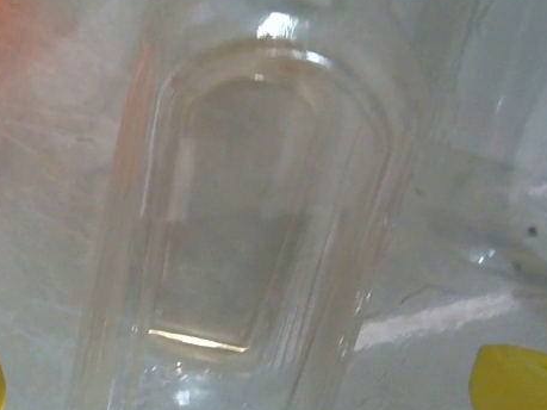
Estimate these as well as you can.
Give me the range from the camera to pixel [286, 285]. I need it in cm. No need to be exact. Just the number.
15

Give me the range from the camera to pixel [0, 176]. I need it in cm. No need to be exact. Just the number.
13

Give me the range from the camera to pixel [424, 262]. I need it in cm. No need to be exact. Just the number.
15

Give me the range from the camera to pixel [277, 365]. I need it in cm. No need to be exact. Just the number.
15

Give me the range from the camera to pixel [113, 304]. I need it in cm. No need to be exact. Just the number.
14

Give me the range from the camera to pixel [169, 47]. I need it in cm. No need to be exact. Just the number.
13

